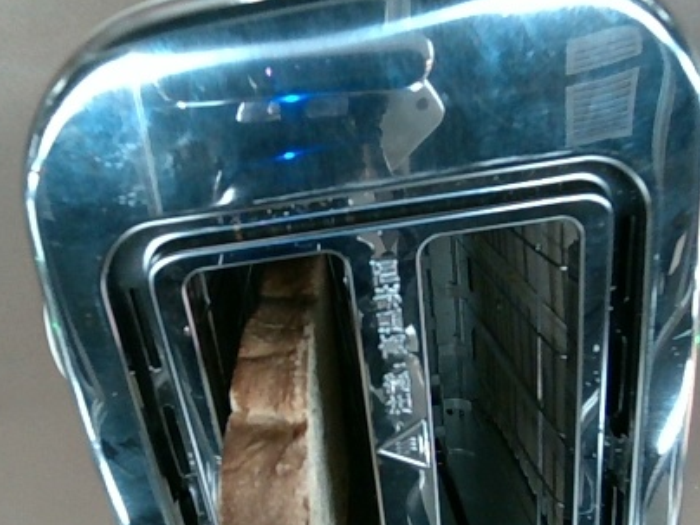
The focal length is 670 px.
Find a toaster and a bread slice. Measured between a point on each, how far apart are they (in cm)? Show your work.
Toaster: pixel (465, 122), depth ≈ 13.5 cm
Bread slice: pixel (281, 496), depth ≈ 13.5 cm
Gap in the image plane ≈ 8.4 cm
Depth gap = 13.5 - 13.5 = 0.0 cm
Distance = √(gap in the image plane² + depth gap²) = √(8.4² + 0.0²) = 8.4 cm
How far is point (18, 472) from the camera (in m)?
0.379
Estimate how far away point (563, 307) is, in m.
0.161
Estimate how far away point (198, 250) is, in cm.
14.4
